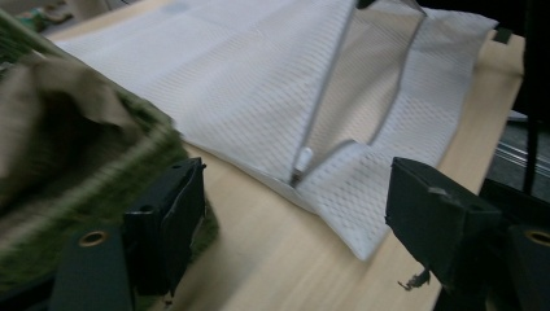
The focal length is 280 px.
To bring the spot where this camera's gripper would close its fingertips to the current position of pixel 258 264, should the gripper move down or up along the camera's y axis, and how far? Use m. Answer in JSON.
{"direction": "down", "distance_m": 0.073}

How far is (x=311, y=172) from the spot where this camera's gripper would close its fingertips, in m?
0.140

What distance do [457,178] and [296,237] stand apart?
0.532 ft

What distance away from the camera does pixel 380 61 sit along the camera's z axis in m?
0.374

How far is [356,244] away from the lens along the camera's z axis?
215 millimetres

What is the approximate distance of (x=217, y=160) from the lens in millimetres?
271

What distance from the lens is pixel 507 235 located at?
63 mm

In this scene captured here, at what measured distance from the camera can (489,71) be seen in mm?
360

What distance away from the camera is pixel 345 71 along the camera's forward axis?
0.360 meters

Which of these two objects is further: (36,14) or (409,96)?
(36,14)

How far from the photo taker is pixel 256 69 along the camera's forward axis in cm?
36.6

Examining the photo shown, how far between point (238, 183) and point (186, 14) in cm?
36.1

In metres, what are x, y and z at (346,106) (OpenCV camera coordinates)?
(0.080, -0.055, 0.315)

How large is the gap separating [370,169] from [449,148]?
91 millimetres

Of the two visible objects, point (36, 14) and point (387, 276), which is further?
point (36, 14)

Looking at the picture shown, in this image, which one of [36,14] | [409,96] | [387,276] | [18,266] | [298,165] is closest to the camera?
[18,266]

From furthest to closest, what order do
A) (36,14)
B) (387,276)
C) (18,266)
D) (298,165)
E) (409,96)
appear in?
(36,14), (409,96), (298,165), (387,276), (18,266)

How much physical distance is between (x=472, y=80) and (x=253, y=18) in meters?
0.331

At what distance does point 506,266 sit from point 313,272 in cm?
15.6

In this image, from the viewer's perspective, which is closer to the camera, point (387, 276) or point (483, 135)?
point (387, 276)

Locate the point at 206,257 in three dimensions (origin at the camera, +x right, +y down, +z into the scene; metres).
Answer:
(-0.051, 0.075, 0.209)

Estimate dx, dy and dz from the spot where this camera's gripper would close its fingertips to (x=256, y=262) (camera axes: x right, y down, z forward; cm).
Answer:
(-2.4, 7.1, 9.3)

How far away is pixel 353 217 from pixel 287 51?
0.262 m

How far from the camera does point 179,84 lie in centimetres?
34.5

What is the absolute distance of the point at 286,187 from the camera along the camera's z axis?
0.766 feet

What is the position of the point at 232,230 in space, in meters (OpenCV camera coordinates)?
(-0.034, 0.059, 0.223)

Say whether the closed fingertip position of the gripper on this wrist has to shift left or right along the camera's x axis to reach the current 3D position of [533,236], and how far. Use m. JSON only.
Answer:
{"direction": "right", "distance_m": 0.047}
